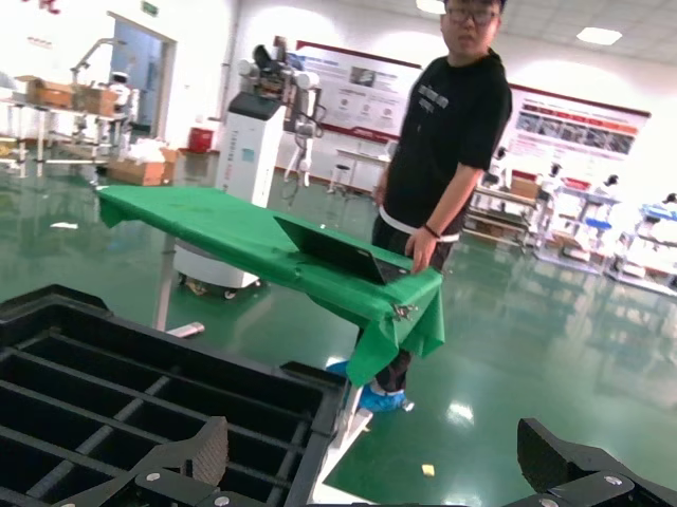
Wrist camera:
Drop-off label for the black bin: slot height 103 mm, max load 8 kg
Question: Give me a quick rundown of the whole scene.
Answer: A bright workshop with a shiny green floor, where a person in a black T-shirt stands at a table draped in green cloth with a dark laptop-like item on it. A black divided bin and dark gripper fingers are in the foreground. Behind are a white robot on a wheeled base, wall posters and more workstations.

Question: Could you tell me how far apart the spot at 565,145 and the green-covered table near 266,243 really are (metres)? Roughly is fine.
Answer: 6.3 meters.

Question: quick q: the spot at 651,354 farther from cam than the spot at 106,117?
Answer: Nope.

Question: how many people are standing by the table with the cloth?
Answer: Just one

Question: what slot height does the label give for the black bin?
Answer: The label gives a slot height of 103 mm.

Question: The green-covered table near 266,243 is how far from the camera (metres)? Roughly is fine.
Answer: 1.3 meters.

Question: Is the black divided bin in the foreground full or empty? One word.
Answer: Empty

